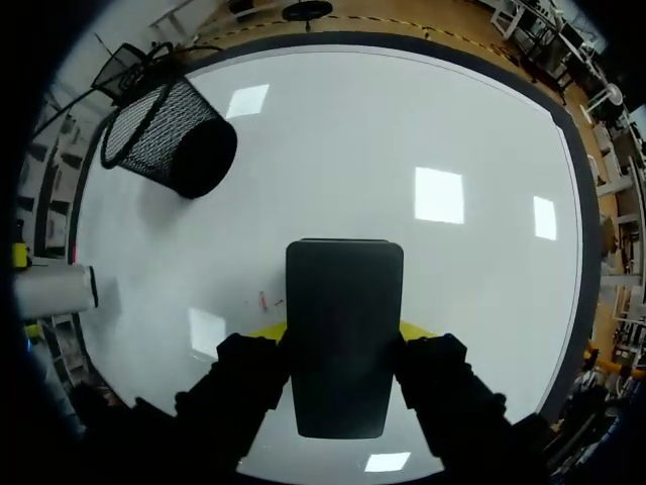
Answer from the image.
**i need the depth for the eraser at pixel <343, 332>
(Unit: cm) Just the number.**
8.5

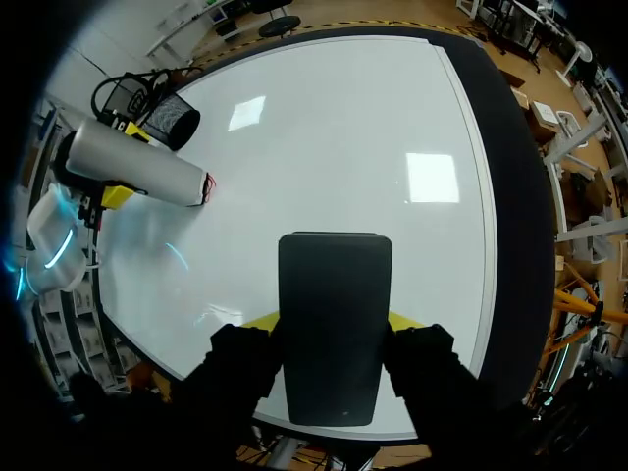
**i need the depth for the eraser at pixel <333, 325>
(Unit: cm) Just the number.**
8.5

